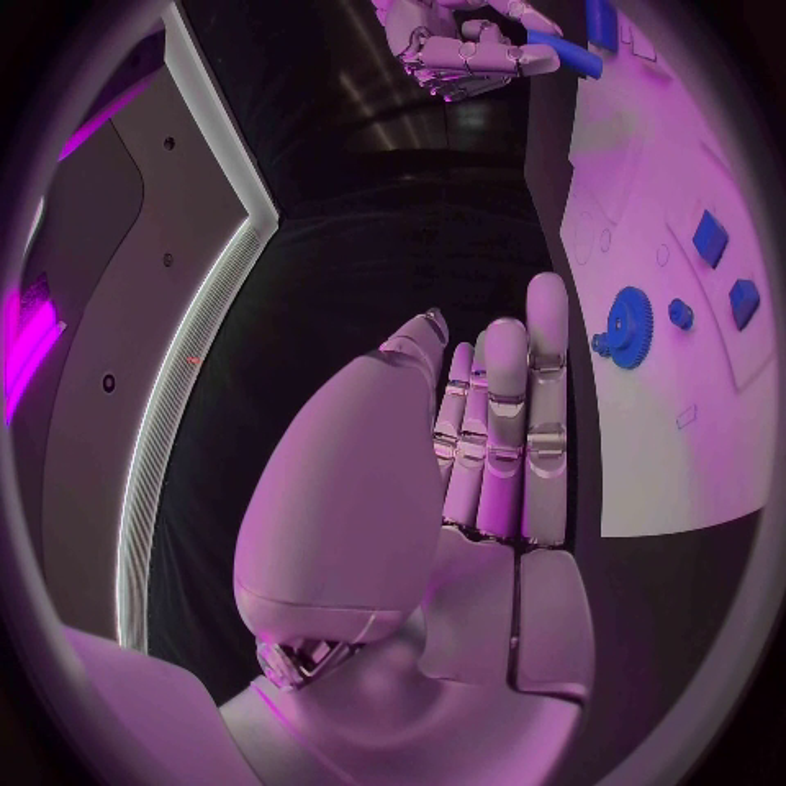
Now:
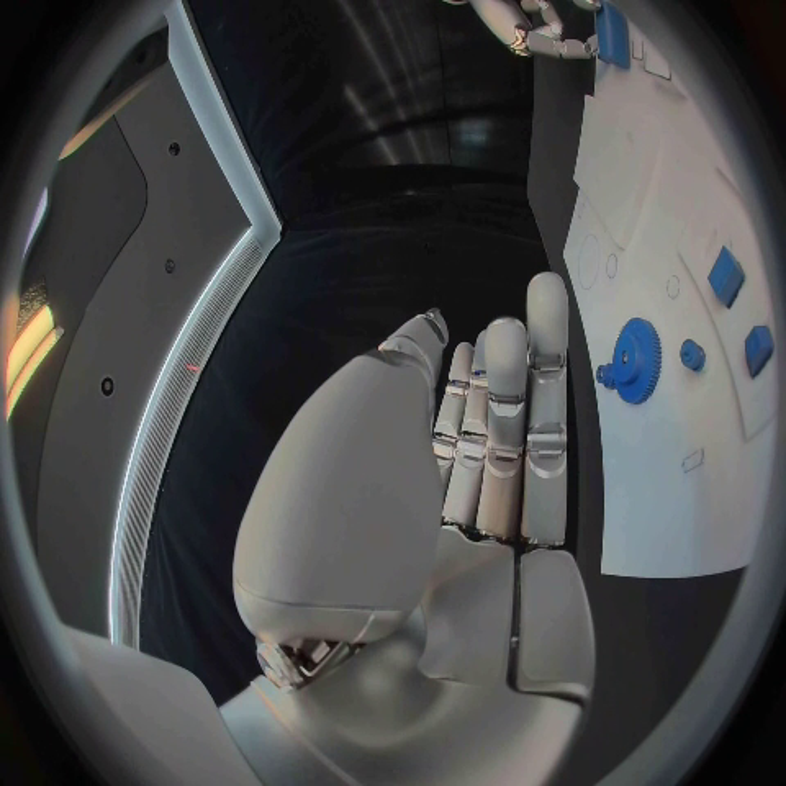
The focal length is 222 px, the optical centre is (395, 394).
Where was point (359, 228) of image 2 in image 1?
[357, 214]
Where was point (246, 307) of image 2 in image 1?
[245, 297]
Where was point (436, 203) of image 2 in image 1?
[433, 188]
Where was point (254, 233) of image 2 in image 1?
[251, 223]
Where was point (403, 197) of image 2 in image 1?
[400, 182]
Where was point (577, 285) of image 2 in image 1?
[573, 262]
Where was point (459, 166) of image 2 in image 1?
[456, 150]
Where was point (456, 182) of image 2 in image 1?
[453, 166]
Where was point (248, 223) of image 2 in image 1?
[244, 213]
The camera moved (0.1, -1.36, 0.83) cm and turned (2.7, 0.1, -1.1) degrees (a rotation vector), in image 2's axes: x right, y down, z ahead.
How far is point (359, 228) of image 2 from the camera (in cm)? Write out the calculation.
In image 1: (357, 214)
Lens distortion: too large to triangulate
Depth by eye ≈ 122.0 cm
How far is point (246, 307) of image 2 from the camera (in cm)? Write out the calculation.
In image 1: (245, 297)
Lens distortion: too large to triangulate
Depth by eye ≈ 120.2 cm
